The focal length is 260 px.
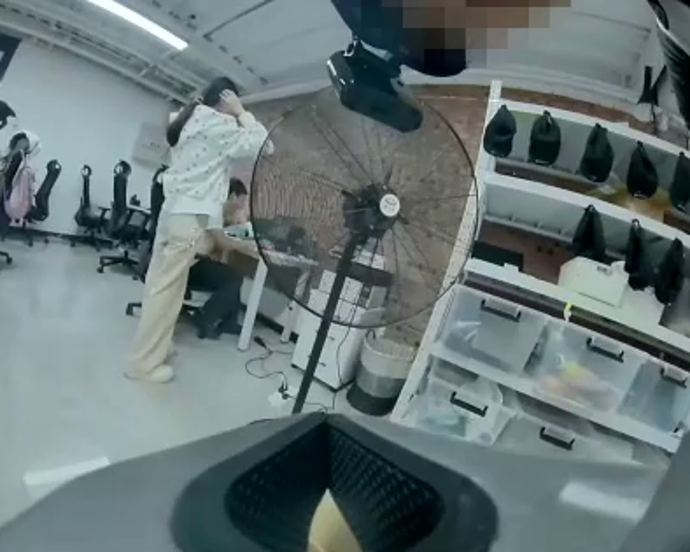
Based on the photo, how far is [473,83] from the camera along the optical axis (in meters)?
1.74

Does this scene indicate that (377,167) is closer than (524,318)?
Yes

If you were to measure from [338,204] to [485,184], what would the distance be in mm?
798

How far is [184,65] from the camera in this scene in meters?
2.63

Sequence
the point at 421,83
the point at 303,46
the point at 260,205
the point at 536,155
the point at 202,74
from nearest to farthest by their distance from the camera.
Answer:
the point at 260,205
the point at 536,155
the point at 421,83
the point at 303,46
the point at 202,74

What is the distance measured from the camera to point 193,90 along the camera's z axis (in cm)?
320.9

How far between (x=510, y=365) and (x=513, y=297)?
296 mm

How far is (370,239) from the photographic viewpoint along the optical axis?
0.86 m

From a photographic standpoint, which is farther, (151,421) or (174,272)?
(174,272)

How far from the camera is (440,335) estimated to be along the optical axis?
1.22 metres

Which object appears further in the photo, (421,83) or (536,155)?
(421,83)

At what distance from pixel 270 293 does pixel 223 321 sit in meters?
0.65

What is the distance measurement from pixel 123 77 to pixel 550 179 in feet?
17.48

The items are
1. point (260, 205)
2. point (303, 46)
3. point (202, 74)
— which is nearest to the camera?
point (260, 205)

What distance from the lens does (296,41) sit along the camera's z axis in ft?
7.06

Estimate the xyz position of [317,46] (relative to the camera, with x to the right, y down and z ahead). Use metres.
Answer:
(-0.238, -2.350, 2.192)

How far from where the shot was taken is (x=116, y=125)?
2.84 metres

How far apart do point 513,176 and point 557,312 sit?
1.01 m

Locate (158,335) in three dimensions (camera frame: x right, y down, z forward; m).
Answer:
(-0.906, 0.291, 1.089)

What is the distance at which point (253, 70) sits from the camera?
2.79 metres

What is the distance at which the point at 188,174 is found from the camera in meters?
1.01

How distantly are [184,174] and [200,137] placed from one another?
0.18m

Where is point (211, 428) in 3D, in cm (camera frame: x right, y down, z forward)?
(-57.6, 66.8, 96.3)
